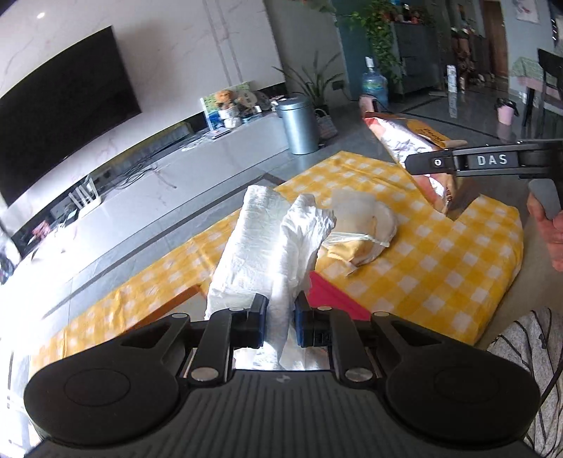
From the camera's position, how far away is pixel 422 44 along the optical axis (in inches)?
84.18

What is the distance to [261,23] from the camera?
5.044ft

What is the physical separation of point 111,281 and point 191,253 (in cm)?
101.4

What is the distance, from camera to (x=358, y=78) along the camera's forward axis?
226.5 cm

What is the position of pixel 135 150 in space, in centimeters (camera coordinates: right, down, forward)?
(-100.4, -57.5, 153.5)

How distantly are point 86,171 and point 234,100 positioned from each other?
1149mm

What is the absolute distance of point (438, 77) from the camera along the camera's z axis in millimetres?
2555

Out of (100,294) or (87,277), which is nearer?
(100,294)

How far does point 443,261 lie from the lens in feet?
1.214

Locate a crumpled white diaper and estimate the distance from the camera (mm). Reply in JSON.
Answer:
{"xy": [267, 247], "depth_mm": 141}

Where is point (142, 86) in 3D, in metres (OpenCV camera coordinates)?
(-0.916, -0.970, 1.341)

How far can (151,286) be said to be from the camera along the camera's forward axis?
49.4 cm

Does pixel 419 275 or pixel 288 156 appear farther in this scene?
pixel 288 156

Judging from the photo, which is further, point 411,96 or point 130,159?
point 411,96

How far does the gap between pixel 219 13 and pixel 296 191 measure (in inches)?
67.40

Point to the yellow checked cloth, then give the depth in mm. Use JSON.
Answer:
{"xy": [440, 254], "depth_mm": 382}

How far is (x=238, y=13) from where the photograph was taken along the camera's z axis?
4.631ft

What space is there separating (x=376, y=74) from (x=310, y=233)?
2.686m

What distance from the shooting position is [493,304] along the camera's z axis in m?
0.285
